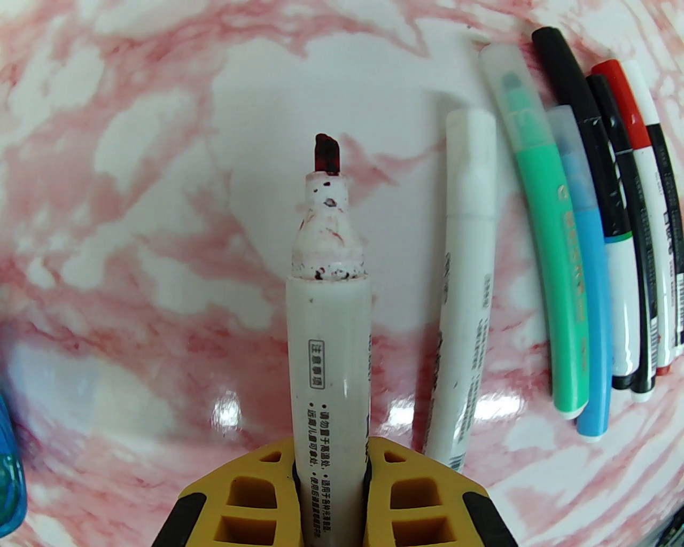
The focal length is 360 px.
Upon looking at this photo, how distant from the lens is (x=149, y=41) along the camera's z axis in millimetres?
91

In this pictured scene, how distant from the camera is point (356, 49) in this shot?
3.78 inches

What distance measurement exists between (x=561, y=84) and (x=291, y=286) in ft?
0.38

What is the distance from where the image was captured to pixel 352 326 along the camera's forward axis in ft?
0.20

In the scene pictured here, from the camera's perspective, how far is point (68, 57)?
0.287 ft

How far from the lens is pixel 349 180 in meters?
0.10

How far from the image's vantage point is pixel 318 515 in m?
0.06

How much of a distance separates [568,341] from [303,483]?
0.09m

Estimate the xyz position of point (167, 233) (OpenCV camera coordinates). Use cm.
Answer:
(-4.9, -1.2, 10.0)

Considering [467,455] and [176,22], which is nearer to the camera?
[176,22]

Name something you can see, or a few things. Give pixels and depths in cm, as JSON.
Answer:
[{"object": "white uncapped pen", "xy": [327, 343], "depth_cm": 6.0}]

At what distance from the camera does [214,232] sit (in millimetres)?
101

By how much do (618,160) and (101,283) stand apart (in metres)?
0.19

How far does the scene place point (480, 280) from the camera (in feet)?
0.30

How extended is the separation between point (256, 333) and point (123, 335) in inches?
1.81

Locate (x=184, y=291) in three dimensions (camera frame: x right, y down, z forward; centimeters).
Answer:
(-4.4, 0.5, 10.2)
